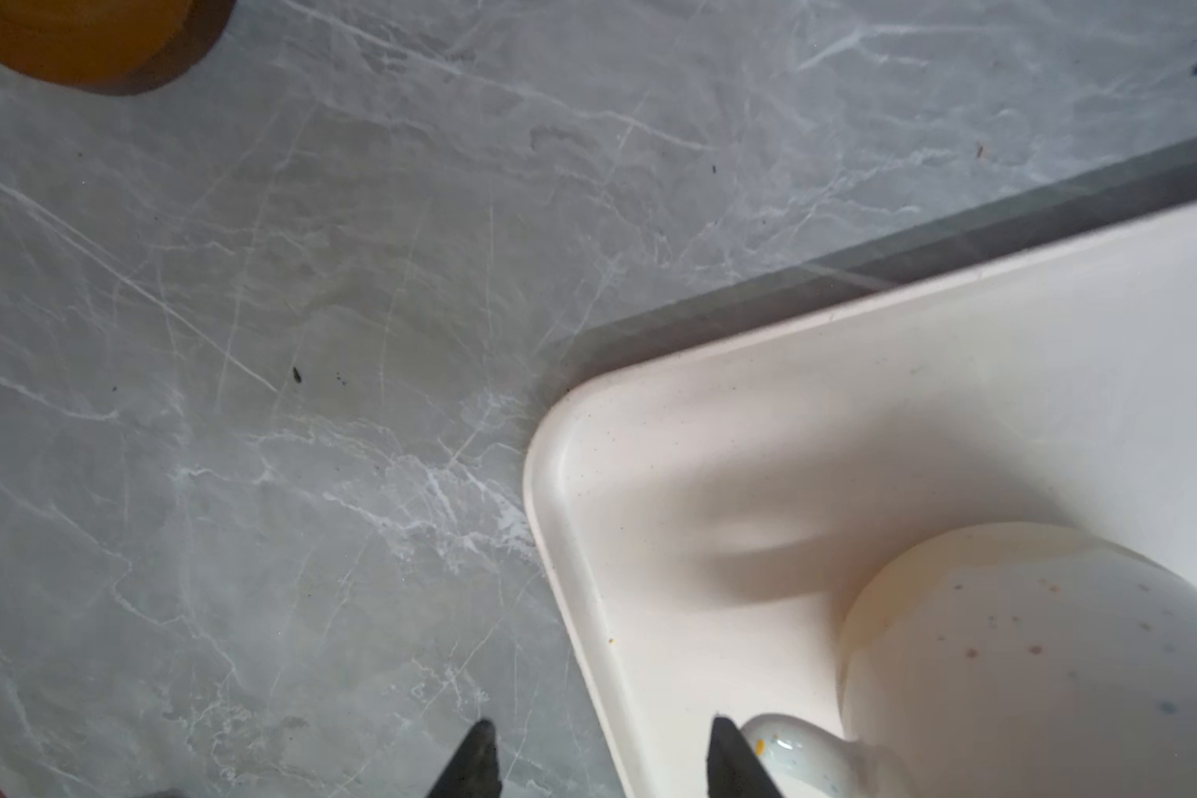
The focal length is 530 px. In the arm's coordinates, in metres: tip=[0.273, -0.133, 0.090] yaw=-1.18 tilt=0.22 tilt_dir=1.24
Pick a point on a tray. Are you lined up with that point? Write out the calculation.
Tray: at (1090, 355)
Where the gripper would land: (638, 540)
Gap right in the picture ≈ 0.111 m
Gap up in the picture ≈ 0.058 m
Picture right, in the arm's axes = (cos(yaw), sin(yaw)) = (cos(-1.18), sin(-1.18)) = (0.381, -0.925)
Picture up, in the arm's axes = (-sin(yaw), cos(yaw)) = (0.925, 0.381)
Move = gap right × picture right + gap up × picture up = 0.111 × (0.381, -0.925) + 0.058 × (0.925, 0.381) = (0.096, -0.081) m
New position = tip + move = (0.273, -0.133) + (0.096, -0.081) = (0.369, -0.214) m
Distance to move = √(0.096² + (-0.081)²) = 0.126 m
Lined up (within 0.02 m)? 0.126 ≥ 0.02, so no
